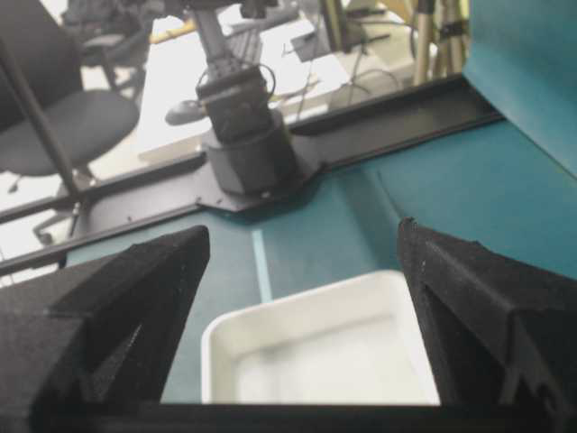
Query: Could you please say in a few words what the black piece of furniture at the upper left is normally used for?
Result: Sitting on
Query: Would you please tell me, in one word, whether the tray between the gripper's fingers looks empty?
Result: Yes
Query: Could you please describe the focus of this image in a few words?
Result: Slightly soft and blurry
Query: What's the depth of the black office chair @ (63,112) in this frame?
Result: About 2.047 metres
Query: distance from camera to pixel (167,201)?
Result: About 0.883 metres
Query: Depth of the black frame rail @ (397,112) from the viewer?
Result: About 0.922 metres
